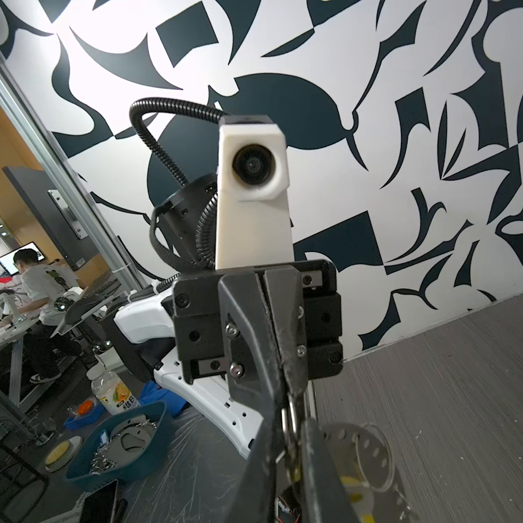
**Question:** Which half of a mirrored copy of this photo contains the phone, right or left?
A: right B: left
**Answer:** A

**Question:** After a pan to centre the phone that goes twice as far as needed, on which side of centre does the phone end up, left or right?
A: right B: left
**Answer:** A

